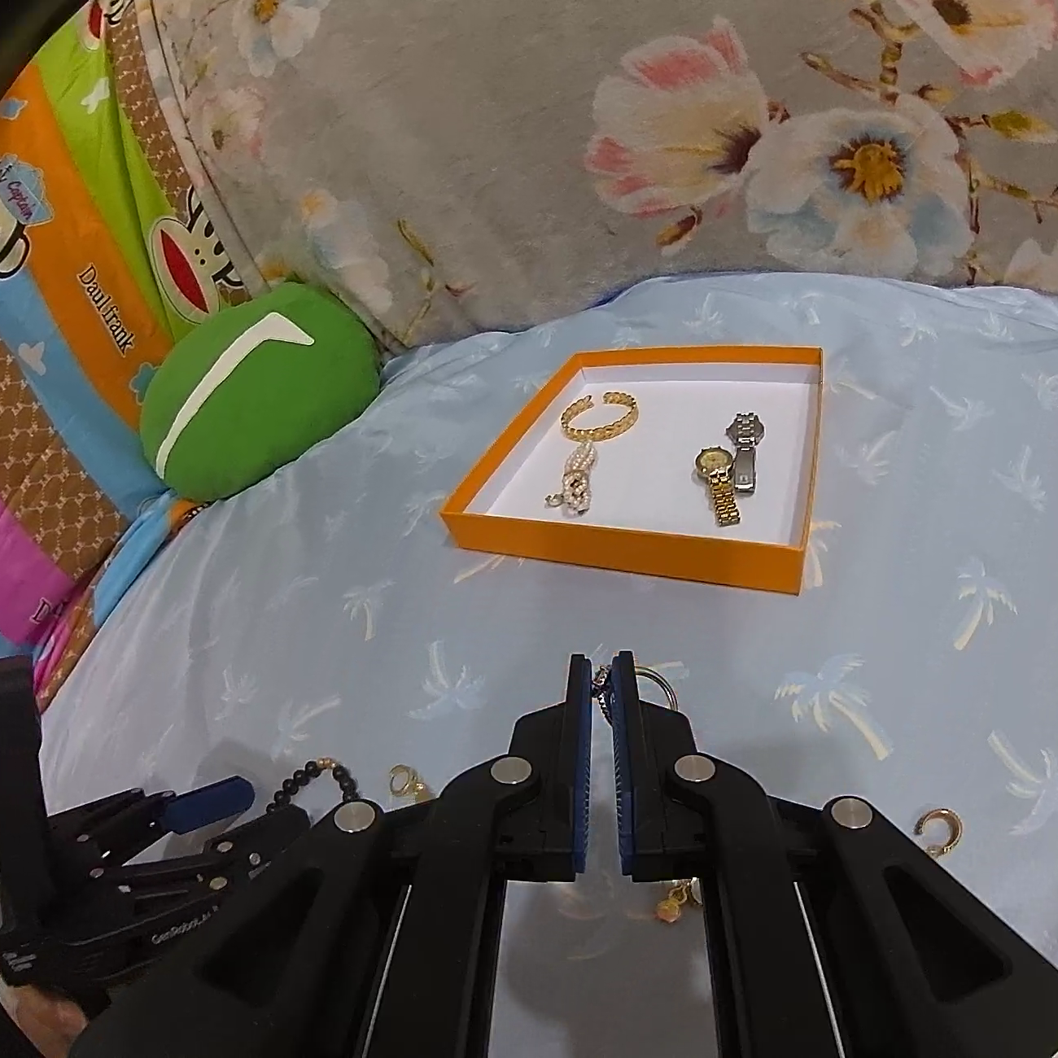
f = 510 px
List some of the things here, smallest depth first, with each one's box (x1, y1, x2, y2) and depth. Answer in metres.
- gold jewelry piece: [655, 879, 702, 925], 0.139 m
- gold jewelry piece: [389, 764, 435, 803], 0.192 m
- black bead bracelet: [265, 758, 359, 812], 0.199 m
- gold wristwatch: [696, 447, 740, 527], 0.288 m
- orange box: [440, 345, 823, 594], 0.290 m
- silver wristwatch: [726, 412, 764, 494], 0.311 m
- green pillow: [140, 282, 379, 501], 0.491 m

